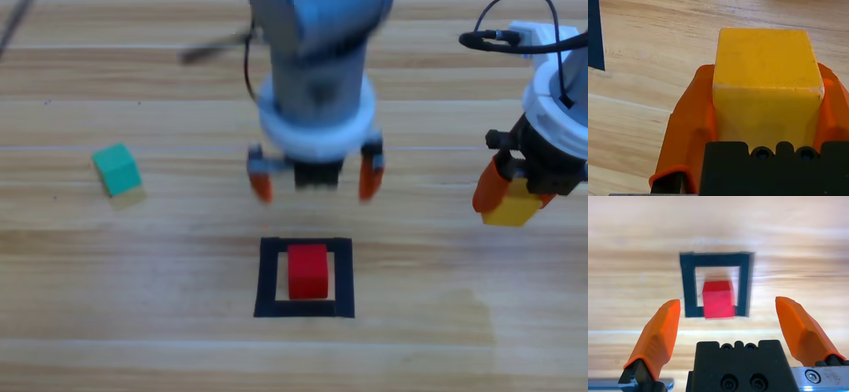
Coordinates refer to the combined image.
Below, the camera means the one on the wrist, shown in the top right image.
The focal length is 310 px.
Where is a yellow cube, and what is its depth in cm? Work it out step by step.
Location: (767, 69)
Opposite edges: (712, 89), (823, 91)
Apparent span = sqrt((823 - 712)**2 + (91 - 89)**2) = 111 px
Real span ~ 4.1 cm
Distance = focal length * real span / apparent span = 310 * 4.1 / 111 = 11.5 cm
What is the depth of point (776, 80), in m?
0.12
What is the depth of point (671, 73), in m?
0.26
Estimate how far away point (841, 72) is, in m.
0.23
